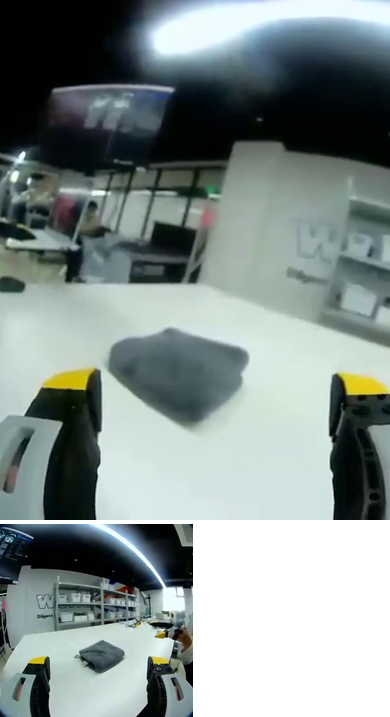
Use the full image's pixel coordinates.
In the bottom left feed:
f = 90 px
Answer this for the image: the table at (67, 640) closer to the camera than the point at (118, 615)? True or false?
true

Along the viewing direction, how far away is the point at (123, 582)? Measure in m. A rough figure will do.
About 4.56 meters.

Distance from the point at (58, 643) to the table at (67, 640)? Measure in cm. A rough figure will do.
I get 10 centimeters.

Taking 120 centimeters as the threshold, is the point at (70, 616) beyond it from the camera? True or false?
true

